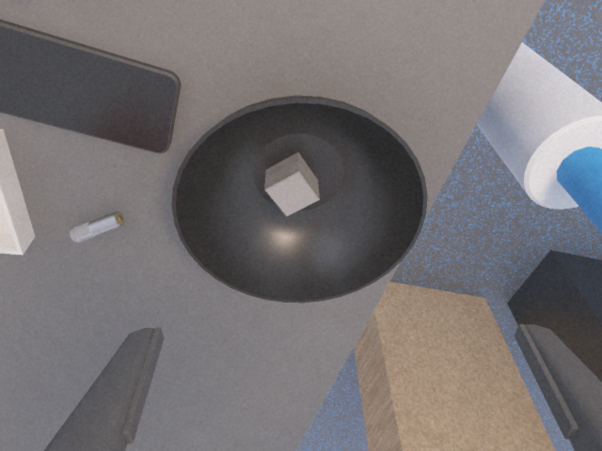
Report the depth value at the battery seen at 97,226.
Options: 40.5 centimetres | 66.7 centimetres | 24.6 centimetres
40.5 centimetres
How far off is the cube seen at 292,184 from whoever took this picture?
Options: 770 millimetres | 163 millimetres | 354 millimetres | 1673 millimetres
354 millimetres
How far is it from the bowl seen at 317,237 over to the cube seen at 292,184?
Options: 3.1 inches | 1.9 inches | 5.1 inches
3.1 inches
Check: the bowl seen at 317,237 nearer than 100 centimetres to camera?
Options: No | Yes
Yes
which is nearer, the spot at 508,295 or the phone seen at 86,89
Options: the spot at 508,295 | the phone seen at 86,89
the phone seen at 86,89
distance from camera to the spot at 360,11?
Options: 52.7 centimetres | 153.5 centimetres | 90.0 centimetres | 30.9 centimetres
30.9 centimetres
